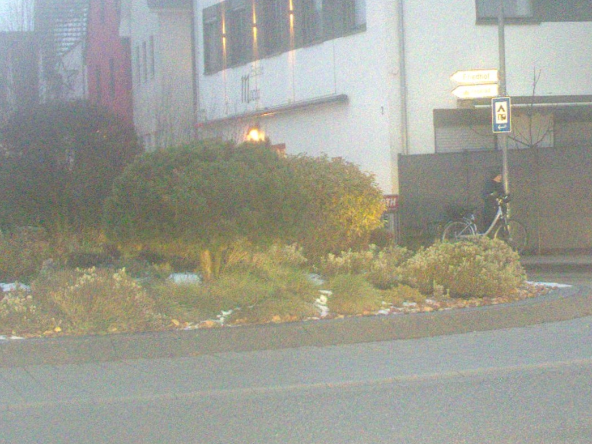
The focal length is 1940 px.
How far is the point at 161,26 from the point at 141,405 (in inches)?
1965

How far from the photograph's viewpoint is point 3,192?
19665 millimetres

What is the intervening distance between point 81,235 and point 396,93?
71.4 feet

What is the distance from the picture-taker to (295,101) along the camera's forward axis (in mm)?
45097

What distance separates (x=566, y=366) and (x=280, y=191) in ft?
10.8

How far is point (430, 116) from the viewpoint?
1506 inches

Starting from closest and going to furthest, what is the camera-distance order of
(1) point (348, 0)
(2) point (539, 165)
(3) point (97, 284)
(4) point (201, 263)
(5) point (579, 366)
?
(5) point (579, 366) < (3) point (97, 284) < (4) point (201, 263) < (2) point (539, 165) < (1) point (348, 0)

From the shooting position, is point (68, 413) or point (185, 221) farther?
point (185, 221)

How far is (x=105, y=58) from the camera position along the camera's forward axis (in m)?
79.2

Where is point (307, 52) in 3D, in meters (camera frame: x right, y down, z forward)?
(0.26, -3.84, 44.07)

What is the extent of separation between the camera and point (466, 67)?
3589 centimetres

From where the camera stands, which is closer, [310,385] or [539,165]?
[310,385]

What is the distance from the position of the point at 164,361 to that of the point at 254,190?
7.07 ft

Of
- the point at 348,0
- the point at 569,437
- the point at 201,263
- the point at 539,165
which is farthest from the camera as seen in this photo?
the point at 348,0

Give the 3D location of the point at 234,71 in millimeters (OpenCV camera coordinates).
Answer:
(-1589, -3856, 50150)

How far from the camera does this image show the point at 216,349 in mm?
13737

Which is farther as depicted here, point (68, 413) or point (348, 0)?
point (348, 0)

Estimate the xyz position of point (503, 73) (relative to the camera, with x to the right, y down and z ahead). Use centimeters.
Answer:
(382, -271, 3556)

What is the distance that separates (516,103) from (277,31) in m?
12.0

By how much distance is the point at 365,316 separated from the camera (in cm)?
1551

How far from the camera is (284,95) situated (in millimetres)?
45949

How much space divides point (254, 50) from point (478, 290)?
104 feet

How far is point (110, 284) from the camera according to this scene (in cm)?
1414
